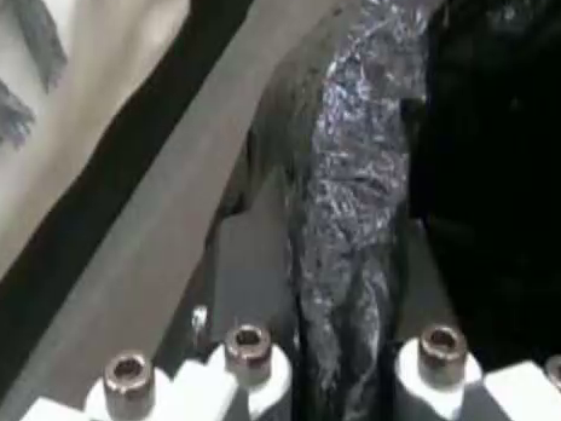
Query: Estimate the camera's range to point [319, 258].
Result: About 9.9 cm.
Query: How far is point [92, 283] from me, looking through this camera?
Result: About 42.2 cm.
Query: Estimate the distance between the camera and point [63, 251].
Result: About 38.8 cm.
Query: Estimate depth: point [221, 44].
Result: About 56.8 cm.
Query: Tell me how far into the scene point [156, 214] sits, measured from the camera.
Result: About 47.5 cm.
Query: How far is point [133, 122] from me, looking through this camera?
Result: About 44.2 cm.
Query: What's the z-distance of point [119, 277] from the camera?
Result: About 44.1 cm.
